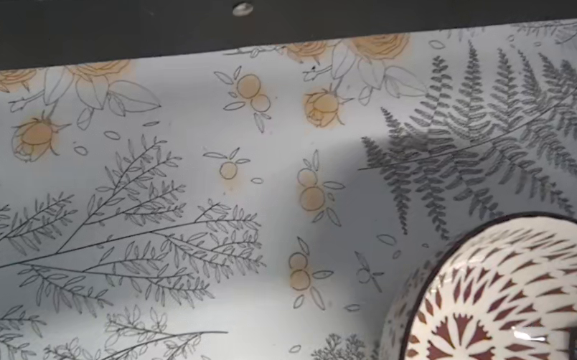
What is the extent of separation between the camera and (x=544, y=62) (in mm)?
295

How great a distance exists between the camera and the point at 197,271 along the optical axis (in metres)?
0.22

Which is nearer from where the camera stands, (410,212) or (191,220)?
(191,220)

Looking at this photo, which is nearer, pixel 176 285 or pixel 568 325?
pixel 176 285

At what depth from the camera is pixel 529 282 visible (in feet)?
0.76

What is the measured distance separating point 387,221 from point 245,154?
0.08 m

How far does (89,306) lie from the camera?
0.20 metres

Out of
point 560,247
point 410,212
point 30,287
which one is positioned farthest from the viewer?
point 410,212

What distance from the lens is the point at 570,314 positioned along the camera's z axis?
0.769 feet

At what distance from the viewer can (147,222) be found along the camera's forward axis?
0.21 meters

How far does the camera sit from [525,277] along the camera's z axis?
0.23 meters

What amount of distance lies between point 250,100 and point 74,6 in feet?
0.33

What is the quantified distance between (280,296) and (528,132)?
0.16 metres

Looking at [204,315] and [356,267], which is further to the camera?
[356,267]

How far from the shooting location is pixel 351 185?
0.809 feet

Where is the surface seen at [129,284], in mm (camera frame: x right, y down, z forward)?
(-71, 43, 207)

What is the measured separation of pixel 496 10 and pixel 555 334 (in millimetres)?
139

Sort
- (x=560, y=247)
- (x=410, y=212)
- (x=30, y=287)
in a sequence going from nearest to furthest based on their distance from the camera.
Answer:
1. (x=30, y=287)
2. (x=560, y=247)
3. (x=410, y=212)

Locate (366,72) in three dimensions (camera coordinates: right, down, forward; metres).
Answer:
(0.039, -0.053, 0.261)

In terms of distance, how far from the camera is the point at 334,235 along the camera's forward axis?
0.24 m

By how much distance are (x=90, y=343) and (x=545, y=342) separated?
7.89 inches

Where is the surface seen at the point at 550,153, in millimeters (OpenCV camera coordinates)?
(137, -14, 284)
